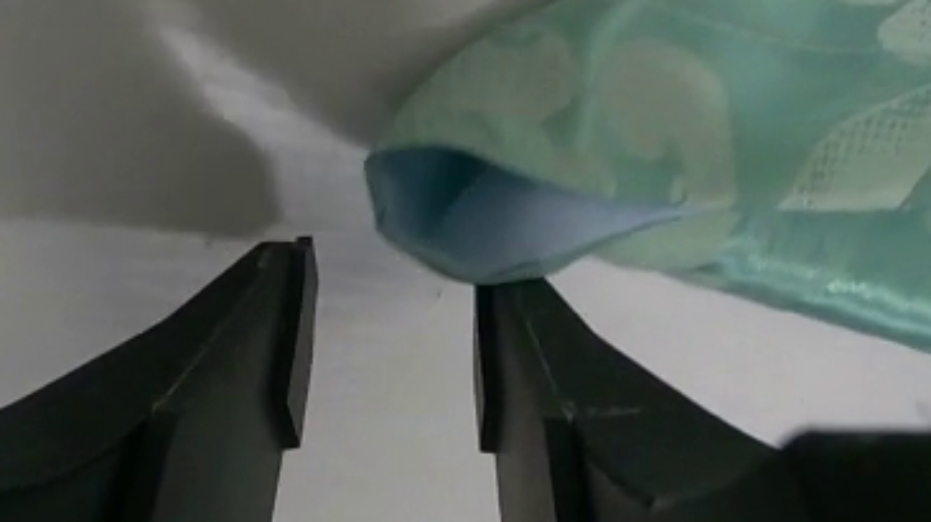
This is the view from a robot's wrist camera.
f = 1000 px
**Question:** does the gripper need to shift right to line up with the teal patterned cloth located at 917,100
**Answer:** Yes.

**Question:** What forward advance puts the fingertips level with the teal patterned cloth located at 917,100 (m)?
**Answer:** 0.041 m.

